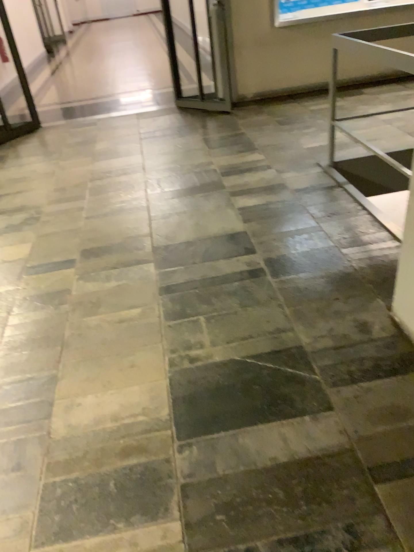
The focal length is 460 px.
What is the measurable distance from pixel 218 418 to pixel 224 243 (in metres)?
1.25

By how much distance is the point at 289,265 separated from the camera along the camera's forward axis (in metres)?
2.44

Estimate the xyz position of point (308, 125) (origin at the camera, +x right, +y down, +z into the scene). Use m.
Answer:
(1.00, -1.42, 4.47)

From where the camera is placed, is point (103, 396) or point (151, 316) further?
point (151, 316)

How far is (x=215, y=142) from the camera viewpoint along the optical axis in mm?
4316

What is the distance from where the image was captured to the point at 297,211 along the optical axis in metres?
2.95

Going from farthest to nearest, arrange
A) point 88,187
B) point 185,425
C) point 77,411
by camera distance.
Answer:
point 88,187 → point 77,411 → point 185,425

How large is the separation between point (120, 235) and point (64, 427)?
1475 mm

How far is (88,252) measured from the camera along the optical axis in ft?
9.21

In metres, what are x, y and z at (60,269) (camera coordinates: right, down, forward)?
(-0.85, 0.00, 2.68)

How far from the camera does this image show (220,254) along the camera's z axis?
103 inches

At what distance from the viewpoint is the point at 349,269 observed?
2.34 meters

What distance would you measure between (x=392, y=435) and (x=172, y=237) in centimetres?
173

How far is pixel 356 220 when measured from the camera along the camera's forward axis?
9.05ft

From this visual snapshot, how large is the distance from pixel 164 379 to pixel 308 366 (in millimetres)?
582

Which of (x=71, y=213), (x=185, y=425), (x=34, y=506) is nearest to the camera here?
(x=34, y=506)

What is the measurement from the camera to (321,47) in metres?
4.93

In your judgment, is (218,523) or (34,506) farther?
(34,506)

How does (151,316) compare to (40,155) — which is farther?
(40,155)

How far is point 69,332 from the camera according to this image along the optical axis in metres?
2.18

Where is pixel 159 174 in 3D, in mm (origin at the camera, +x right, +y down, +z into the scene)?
(-380, -781, 3748)

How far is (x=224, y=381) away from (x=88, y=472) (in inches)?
23.2

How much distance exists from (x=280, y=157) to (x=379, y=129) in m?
1.09
